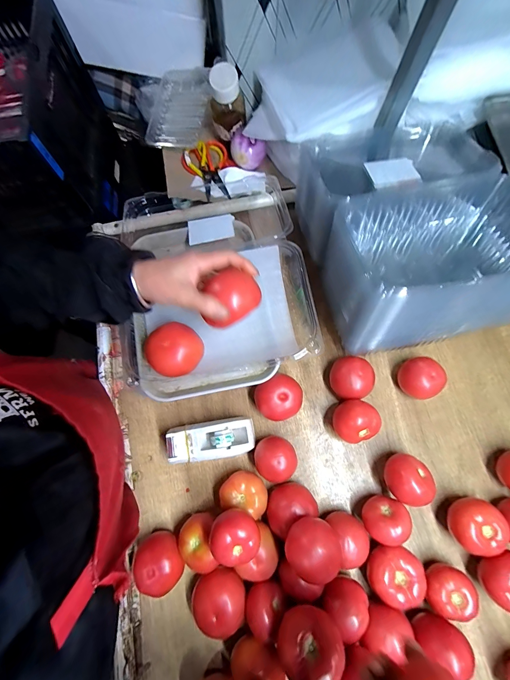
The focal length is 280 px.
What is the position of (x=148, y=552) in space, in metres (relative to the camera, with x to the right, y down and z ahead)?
(-0.162, 0.321, 0.408)

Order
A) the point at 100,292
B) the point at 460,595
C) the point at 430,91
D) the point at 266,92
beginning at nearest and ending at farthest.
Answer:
the point at 100,292, the point at 460,595, the point at 430,91, the point at 266,92

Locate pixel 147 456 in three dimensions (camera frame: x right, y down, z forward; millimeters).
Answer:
(-192, 210, 491)

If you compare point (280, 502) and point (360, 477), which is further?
point (360, 477)

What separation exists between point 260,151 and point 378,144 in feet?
0.768

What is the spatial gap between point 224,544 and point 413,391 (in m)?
0.387

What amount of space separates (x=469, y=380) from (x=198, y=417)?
0.505 meters

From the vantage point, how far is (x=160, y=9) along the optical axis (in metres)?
0.658

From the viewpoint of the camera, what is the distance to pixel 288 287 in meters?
0.454

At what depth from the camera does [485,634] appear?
1.380 ft

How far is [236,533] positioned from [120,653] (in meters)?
0.268

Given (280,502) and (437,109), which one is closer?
(280,502)

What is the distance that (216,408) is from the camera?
1.691ft

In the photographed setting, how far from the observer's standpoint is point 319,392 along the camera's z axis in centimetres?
52.6

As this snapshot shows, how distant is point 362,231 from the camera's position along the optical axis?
455 millimetres

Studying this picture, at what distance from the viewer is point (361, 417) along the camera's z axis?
44.7 centimetres

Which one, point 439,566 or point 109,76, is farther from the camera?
point 109,76

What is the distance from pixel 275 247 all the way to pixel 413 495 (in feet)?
1.376

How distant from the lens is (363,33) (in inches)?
23.48

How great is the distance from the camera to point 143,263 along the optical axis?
309 millimetres

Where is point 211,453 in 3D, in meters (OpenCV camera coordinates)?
(-0.069, 0.181, 0.440)

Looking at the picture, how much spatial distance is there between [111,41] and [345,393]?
0.970m

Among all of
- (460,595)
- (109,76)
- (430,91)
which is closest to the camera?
(460,595)
